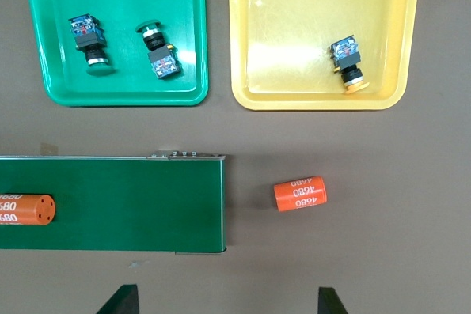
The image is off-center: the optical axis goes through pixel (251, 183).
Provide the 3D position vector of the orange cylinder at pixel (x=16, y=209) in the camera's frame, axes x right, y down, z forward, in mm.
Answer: [-343, 38, 442]
